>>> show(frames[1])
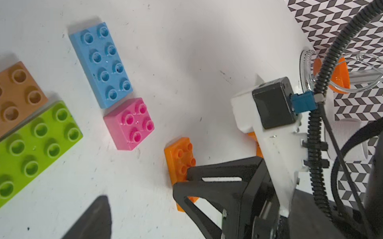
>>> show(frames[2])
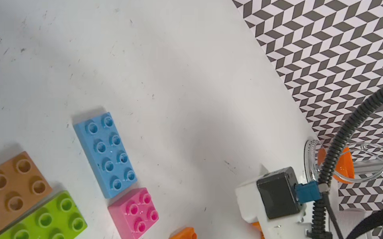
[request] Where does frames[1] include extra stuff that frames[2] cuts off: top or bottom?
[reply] bottom
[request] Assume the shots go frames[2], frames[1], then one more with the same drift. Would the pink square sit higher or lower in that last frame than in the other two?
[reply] higher
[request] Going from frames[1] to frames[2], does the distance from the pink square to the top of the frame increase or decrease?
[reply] increase
